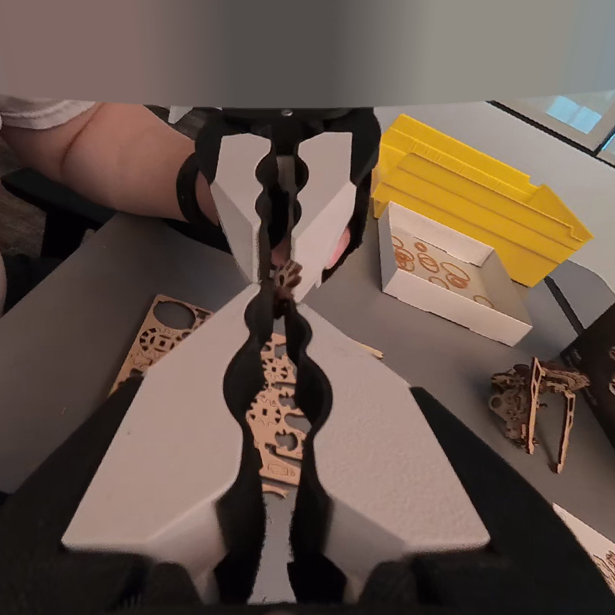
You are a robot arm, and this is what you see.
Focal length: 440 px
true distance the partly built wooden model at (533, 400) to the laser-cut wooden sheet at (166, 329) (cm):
29.3
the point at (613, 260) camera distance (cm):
322.8
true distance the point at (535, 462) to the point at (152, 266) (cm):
36.1
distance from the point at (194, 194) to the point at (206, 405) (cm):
28.6
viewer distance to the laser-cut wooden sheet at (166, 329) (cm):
30.9
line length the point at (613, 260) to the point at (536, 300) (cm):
316.6
